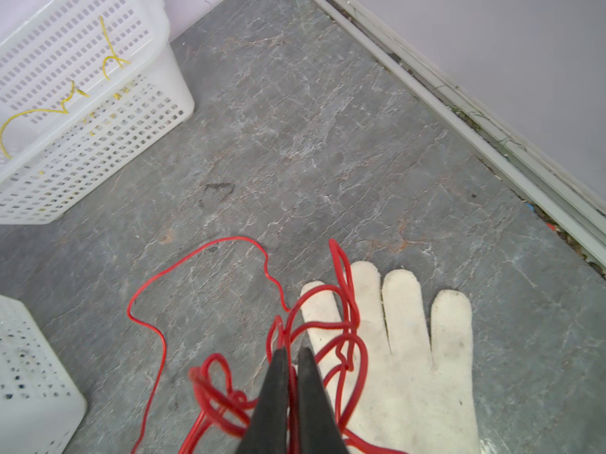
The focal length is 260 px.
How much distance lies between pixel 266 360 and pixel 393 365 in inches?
4.26

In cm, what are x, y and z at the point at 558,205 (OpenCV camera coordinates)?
(24.3, -2.0, 25.5)

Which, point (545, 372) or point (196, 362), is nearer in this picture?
point (545, 372)

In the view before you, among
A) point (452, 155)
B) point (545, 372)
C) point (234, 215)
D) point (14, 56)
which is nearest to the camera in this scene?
point (545, 372)

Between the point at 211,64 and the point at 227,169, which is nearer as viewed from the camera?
the point at 227,169

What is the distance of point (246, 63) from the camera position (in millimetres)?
342

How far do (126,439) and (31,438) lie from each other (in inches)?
2.87

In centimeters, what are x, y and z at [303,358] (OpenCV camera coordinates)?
(0.0, 4.0, 8.5)

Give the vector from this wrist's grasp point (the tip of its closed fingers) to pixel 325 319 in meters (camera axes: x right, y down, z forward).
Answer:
(0.024, 0.027, 0.129)

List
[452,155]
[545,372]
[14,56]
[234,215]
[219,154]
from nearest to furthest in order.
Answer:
[545,372] < [452,155] < [234,215] < [219,154] < [14,56]

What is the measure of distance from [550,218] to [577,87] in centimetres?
9.7

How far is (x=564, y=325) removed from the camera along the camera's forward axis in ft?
0.630

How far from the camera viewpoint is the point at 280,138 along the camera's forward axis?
29.5 cm

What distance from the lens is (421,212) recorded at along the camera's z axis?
23.5 cm

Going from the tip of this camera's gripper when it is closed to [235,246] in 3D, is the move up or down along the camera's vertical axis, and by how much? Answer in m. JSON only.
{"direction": "up", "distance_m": 0.029}

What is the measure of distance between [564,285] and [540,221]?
0.047 m

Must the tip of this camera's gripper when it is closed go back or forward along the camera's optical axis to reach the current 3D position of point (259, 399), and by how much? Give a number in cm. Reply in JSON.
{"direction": "back", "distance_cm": 2.5}

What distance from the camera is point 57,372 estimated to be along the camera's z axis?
26.0cm

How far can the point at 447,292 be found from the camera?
20.9 cm

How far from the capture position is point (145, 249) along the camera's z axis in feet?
0.985

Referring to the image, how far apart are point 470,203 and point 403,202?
2.06 inches

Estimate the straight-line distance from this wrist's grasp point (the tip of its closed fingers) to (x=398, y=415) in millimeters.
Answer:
147

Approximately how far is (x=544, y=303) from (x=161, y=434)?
338 millimetres

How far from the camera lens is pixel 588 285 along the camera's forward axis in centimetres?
19.5

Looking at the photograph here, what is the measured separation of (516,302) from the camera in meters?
0.202

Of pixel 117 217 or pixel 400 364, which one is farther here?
pixel 117 217

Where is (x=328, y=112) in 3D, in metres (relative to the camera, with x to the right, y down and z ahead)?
(0.028, -0.123, 0.288)
